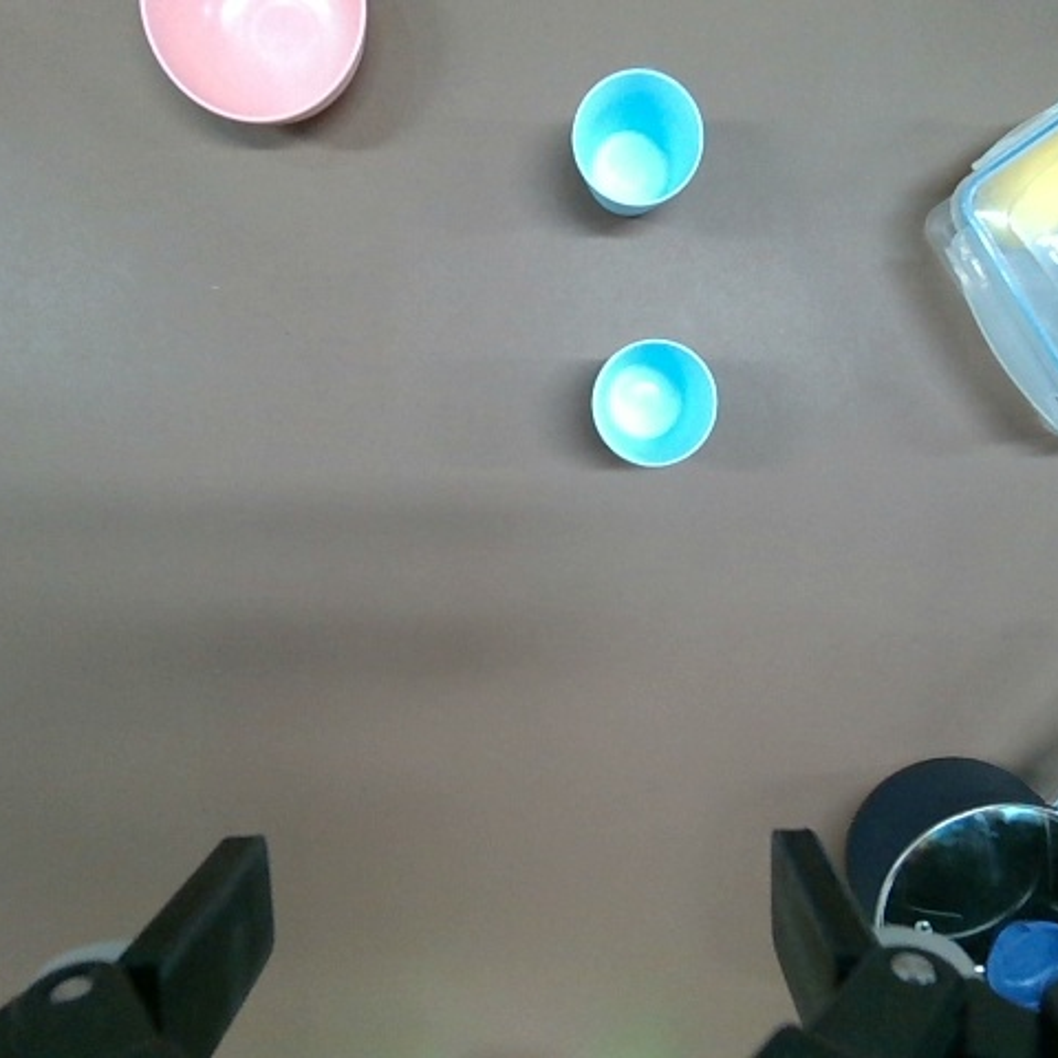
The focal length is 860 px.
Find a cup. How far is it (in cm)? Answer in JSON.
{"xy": [635, 133], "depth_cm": 56.8}
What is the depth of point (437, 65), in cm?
56.5
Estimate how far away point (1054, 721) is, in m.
0.644
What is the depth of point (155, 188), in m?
0.577
